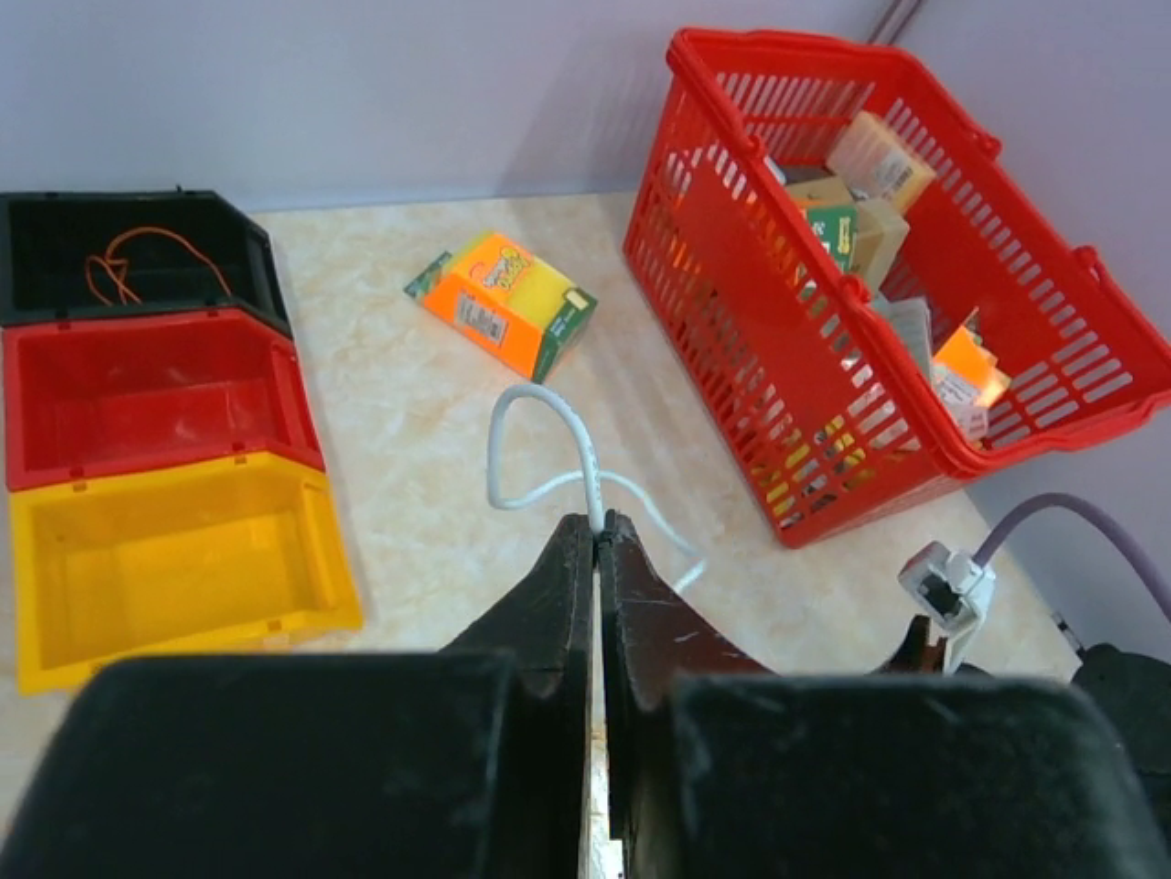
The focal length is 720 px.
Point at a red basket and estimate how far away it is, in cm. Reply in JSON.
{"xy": [835, 429], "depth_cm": 56.4}
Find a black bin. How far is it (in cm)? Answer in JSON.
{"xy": [50, 229], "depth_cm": 52.7}
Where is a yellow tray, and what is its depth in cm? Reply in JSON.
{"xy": [213, 553], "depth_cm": 49.7}
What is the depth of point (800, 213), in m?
0.532
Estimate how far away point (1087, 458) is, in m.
0.716
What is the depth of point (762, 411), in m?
0.635
